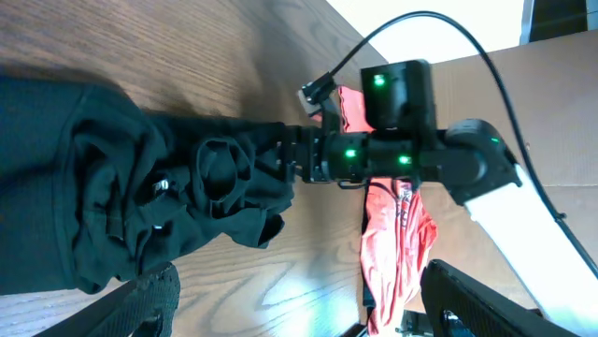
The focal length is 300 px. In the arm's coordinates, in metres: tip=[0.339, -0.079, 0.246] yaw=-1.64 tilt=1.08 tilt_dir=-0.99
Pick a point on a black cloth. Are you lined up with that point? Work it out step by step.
Black cloth: pixel (129, 183)
Going straight down, the gripper lands at: (38, 230)
Gap right in the picture ≈ 0.057 m
Gap up in the picture ≈ 0.038 m
Picture right, in the arm's axes = (cos(yaw), sin(yaw)) = (cos(-1.64), sin(-1.64)) = (-0.069, -0.998)
Picture up, in the arm's axes = (-sin(yaw), cos(yaw)) = (0.998, -0.069)
Move = gap right × picture right + gap up × picture up = 0.057 × (-0.069, -0.998) + 0.038 × (0.998, -0.069) = (0.034, -0.060) m
New position = tip + move = (0.339, -0.079) + (0.034, -0.060) = (0.373, -0.139) m
Distance to move = √(0.034² + (-0.060)²) = 0.069 m
Lined up (within 0.02 m)? 0.069 ≥ 0.02, so no
